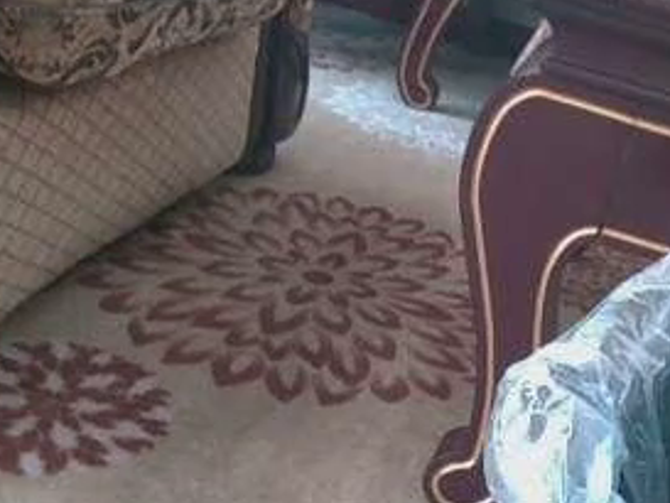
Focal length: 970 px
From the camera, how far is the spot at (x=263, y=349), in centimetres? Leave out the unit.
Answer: 109
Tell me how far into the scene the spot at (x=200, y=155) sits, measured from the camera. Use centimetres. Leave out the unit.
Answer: 130
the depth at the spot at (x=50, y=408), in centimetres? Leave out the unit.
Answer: 93
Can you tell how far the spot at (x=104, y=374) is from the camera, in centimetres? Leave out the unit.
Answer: 100
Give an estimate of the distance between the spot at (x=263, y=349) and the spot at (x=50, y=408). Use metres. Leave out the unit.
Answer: 0.24
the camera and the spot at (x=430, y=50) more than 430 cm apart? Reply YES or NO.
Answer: NO
